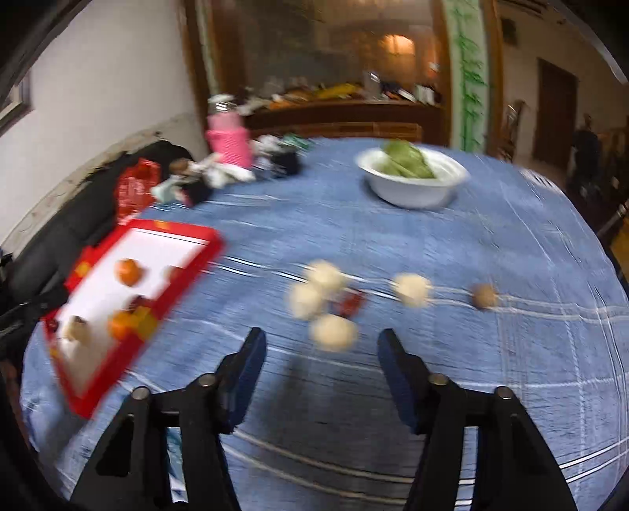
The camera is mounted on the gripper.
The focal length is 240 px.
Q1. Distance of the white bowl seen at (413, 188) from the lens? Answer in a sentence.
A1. From the lens, the white bowl seen at (413, 188) is about 25.7 cm away.

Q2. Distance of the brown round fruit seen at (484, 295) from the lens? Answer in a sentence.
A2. From the lens, the brown round fruit seen at (484, 295) is about 16.3 cm away.

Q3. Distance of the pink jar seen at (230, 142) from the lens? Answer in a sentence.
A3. From the lens, the pink jar seen at (230, 142) is about 42.6 cm away.

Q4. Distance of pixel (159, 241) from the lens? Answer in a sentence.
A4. From the lens, pixel (159, 241) is about 30.8 cm away.

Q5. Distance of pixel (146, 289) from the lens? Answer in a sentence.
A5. From the lens, pixel (146, 289) is about 23.4 cm away.

